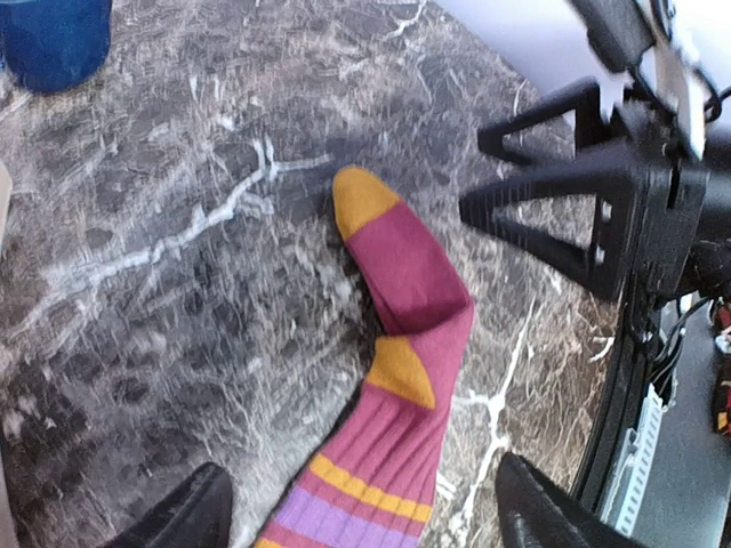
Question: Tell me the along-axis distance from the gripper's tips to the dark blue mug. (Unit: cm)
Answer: Approx. 13.8 centimetres

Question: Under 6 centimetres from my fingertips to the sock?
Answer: No

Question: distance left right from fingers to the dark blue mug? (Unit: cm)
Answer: Left: 18.0 centimetres

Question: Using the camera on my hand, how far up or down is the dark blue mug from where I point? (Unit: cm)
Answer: Up: 14.9 centimetres

